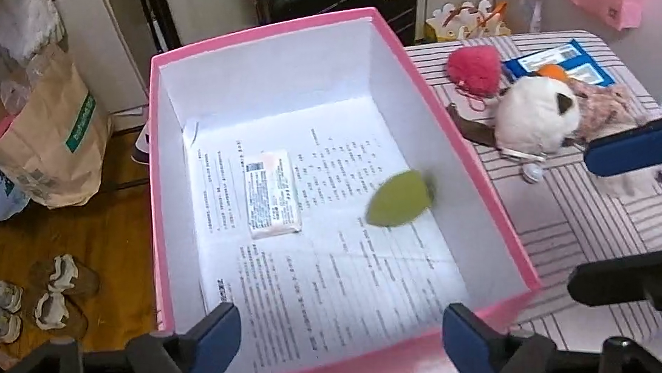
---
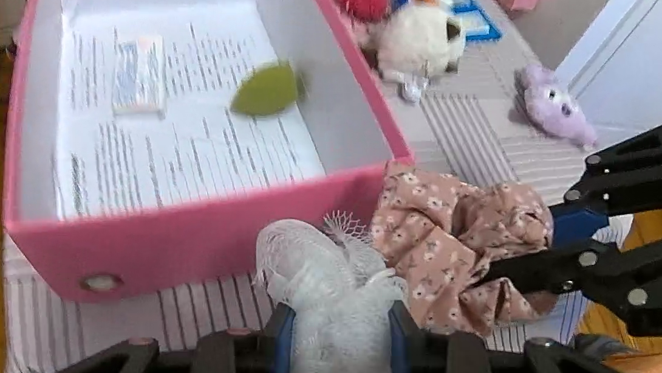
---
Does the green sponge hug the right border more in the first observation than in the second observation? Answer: Yes.
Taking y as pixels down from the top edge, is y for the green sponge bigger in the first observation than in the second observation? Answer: Yes.
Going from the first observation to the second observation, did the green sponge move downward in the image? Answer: No.
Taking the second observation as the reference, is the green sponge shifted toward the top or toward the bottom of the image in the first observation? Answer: Toward the bottom.
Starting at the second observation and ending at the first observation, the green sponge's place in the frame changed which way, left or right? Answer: Right.
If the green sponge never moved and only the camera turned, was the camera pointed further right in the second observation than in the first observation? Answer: Yes.
